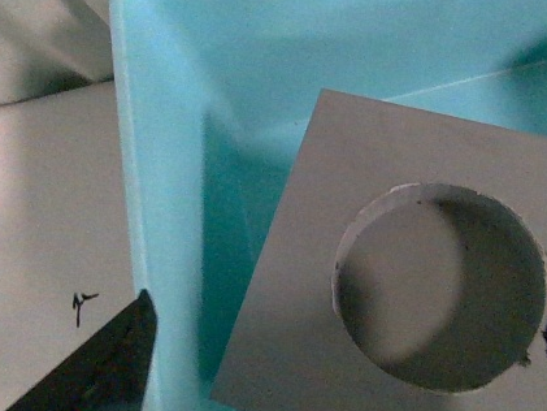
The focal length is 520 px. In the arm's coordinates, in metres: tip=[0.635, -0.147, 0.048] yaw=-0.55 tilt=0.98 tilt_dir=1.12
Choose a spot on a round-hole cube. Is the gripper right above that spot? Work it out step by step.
Round-hole cube: at (437, 304)
Going straight down, the gripper lands at: (342, 330)
Offset right in the image ≈ 0.024 m
Offset up in the image ≈ 0.007 m
Image right, in the arm's axes = (cos(yaw), sin(yaw)) = (cos(-0.55), sin(-0.55)) = (0.853, -0.523)
Image up, in the arm's axes = (-sin(yaw), cos(yaw)) = (0.523, 0.853)
Move = offset right * image right + offset up * image up = 0.024 * (0.853, -0.523) + 0.007 * (0.523, 0.853) = (0.024, -0.007) m
New position = tip + move = (0.635, -0.147) + (0.024, -0.007) = (0.659, -0.154) m
Distance to move = sqrt(0.024^2 + (-0.007)^2) = 0.025 m
Lined up (within 0.02 m)? 0.025 >= 0.02, so no
